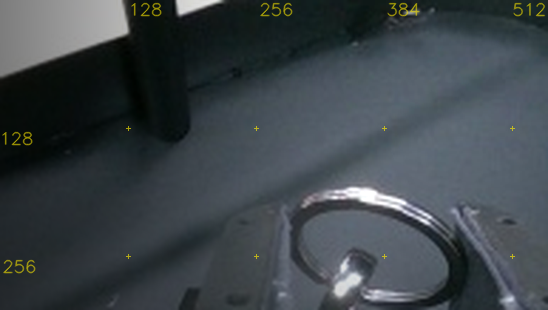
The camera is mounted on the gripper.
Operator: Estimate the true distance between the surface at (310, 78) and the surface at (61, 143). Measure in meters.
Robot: 0.075 meters
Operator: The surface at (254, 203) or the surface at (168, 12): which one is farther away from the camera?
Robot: the surface at (254, 203)
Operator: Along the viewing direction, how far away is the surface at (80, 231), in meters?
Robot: 0.161 meters
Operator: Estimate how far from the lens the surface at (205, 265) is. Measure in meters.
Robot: 0.159 meters
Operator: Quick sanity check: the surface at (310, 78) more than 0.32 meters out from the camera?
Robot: no
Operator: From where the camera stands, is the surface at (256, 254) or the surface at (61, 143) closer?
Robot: the surface at (256, 254)
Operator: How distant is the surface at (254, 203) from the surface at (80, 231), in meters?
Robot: 0.046 meters
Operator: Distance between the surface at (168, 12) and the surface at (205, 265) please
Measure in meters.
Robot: 0.063 meters
